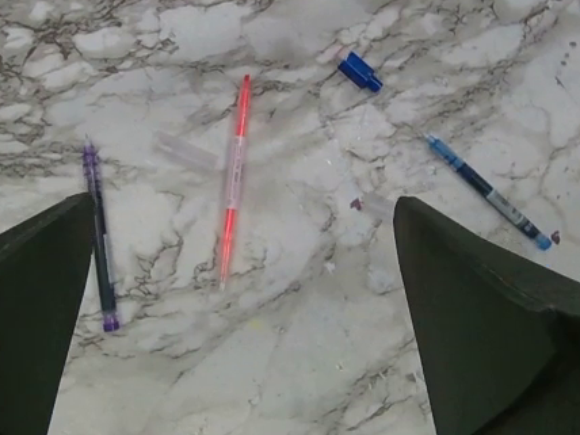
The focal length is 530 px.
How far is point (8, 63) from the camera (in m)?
0.348
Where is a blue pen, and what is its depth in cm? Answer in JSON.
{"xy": [437, 144], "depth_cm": 38.1}
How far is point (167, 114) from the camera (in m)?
0.358
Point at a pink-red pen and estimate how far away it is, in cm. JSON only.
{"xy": [239, 147], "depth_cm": 35.6}
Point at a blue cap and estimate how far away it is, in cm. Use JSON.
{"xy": [359, 72], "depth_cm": 37.6}
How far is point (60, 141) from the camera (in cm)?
34.3
